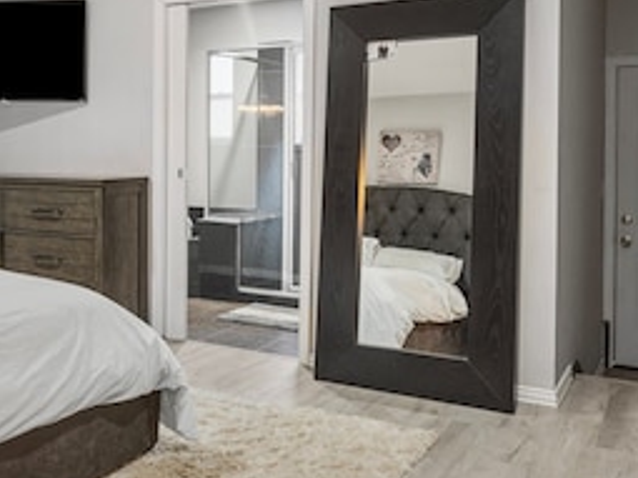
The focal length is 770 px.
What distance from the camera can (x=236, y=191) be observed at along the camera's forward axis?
6204mm

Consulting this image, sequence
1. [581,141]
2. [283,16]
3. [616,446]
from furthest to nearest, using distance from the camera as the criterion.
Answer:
1. [283,16]
2. [581,141]
3. [616,446]

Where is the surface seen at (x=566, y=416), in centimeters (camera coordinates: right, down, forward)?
(102, 74, 360)

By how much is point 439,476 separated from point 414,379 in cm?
92

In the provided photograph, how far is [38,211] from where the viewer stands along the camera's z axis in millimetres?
4288

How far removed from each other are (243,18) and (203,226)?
66.5 inches

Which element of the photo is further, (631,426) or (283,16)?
(283,16)

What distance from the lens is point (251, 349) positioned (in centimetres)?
461

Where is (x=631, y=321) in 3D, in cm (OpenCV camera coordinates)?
(195, 50, 540)

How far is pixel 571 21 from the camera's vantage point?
386cm

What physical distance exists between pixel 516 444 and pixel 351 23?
2033mm

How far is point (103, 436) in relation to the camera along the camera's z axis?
2.52 metres

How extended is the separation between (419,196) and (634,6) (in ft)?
7.95

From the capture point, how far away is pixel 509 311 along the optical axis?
143 inches

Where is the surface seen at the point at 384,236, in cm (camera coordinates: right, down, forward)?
(29, -3, 383)

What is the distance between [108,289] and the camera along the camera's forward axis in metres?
4.26

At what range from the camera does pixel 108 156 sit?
467 centimetres

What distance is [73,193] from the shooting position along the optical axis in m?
4.19

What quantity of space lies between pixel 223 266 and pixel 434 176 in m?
2.75

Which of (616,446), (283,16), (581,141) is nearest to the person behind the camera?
(616,446)

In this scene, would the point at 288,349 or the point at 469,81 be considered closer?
the point at 469,81

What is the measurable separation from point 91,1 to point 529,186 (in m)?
2.84

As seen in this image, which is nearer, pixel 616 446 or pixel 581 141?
pixel 616 446
